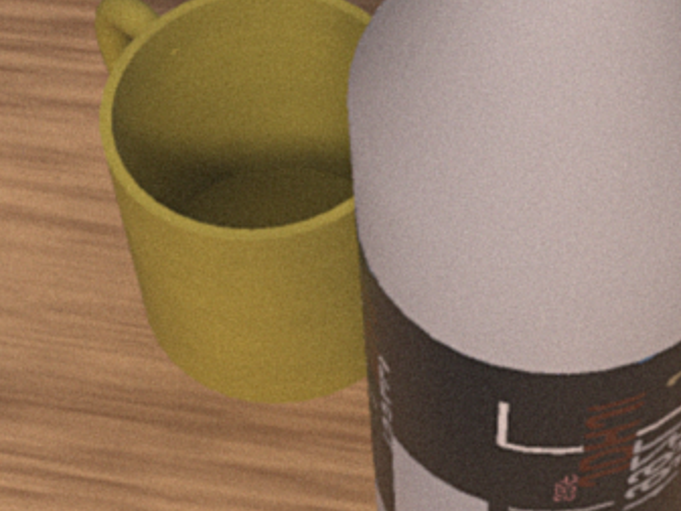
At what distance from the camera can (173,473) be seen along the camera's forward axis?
502 mm

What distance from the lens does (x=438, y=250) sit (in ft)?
1.056

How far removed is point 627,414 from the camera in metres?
0.361

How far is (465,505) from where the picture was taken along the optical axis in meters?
0.401

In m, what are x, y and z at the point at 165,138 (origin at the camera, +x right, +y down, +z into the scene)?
(-0.049, -0.033, 0.512)

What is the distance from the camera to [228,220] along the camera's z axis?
541 mm

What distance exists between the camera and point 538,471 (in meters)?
0.378

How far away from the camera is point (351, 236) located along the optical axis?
0.454m

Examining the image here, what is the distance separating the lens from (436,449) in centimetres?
38.7

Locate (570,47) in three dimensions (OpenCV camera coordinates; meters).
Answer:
(0.036, -0.032, 0.289)
